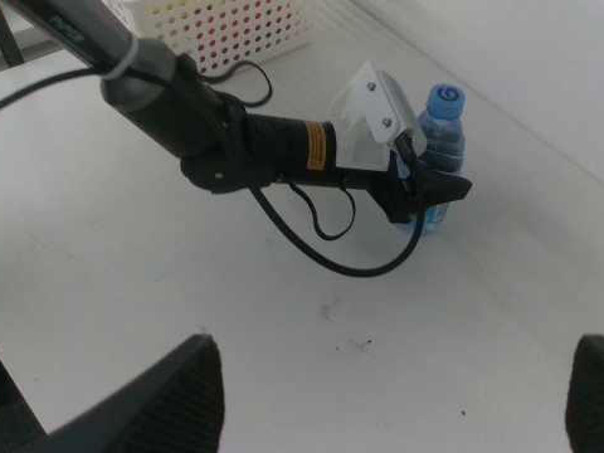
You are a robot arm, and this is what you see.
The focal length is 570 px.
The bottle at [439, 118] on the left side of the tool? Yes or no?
no
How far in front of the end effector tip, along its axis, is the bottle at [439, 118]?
0.375 m
